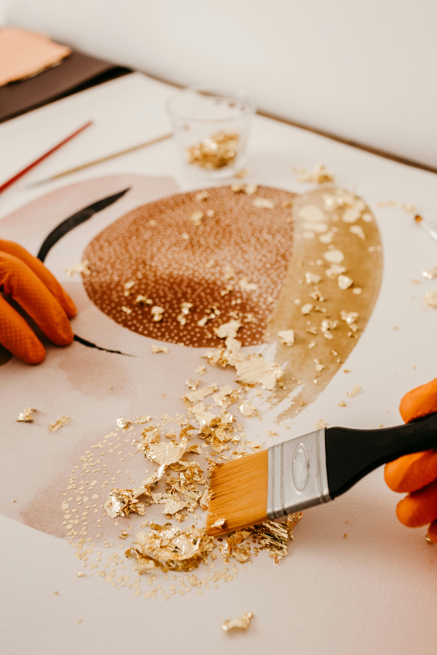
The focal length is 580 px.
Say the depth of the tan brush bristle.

around 28.1 cm

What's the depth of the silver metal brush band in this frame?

around 27.0 cm

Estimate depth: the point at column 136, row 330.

around 37.2 cm

